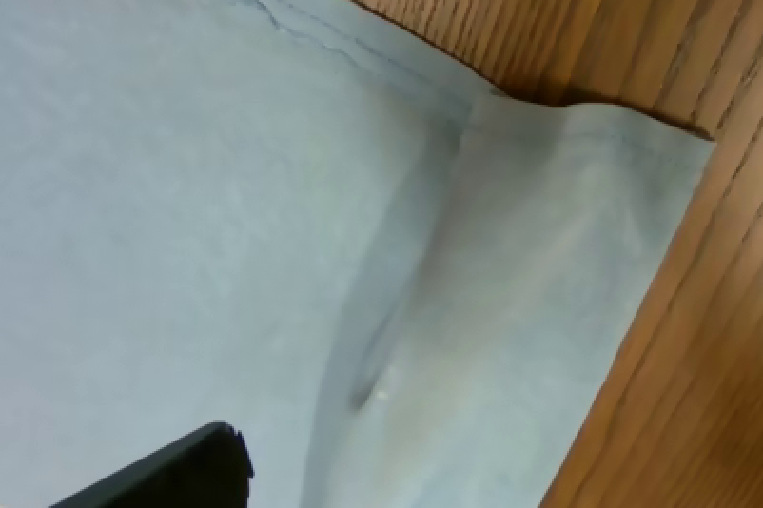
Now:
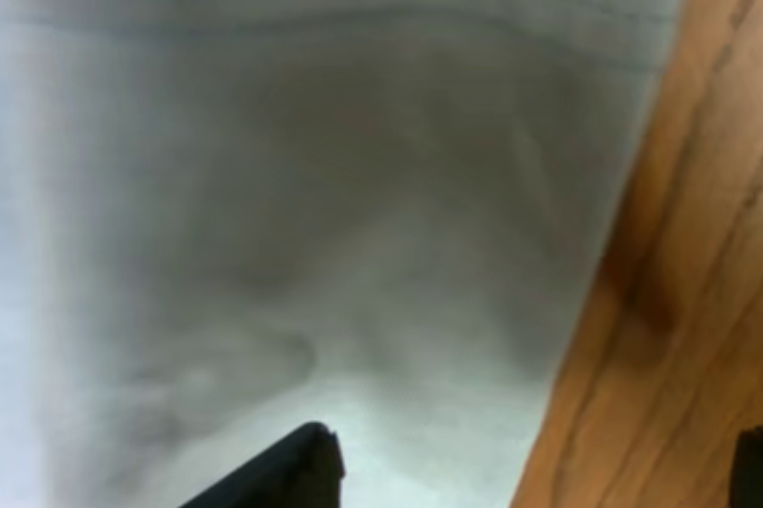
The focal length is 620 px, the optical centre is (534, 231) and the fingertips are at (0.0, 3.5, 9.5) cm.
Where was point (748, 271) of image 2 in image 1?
[733, 297]
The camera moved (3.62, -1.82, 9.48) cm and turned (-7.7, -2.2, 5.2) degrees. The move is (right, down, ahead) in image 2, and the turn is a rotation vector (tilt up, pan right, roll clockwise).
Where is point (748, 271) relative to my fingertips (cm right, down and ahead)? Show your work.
Match in image 1: (733, 297)
Lens distortion: small
Without the rotation = (733, 297) rotated by (7.7, 2.2, -5.2) degrees = (760, 194)
Disparity in y = 194 - 271 = -77 px
Pixels from centre = 194 - 231 = -37 px
Depth = (focal length * move down - pixels from centre * move ahead) / disparity = (620 * (-1.82) - (-37) * 9.48) / (-77) = (-1128.4 - (-350.76)) / (-77) = -777.64 / (-77) = 10.1 cm
Right of the camera = (x - centre x) * depth / focal length = (748 - 534) * 10.1 / 620 = 3.5 cm
Down from the camera = (y - centre y) * depth / focal length = (271 - 231) * 10.1 / 620 = 0.7 cm
From the fingertips = (right, down, depth) - fingertips = (3.5, 0.7, 10.1) - (0.0, 3.5, 9.5) = (3.5, -2.8, 0.6) cm
Would closing now pinch that exact spot? no
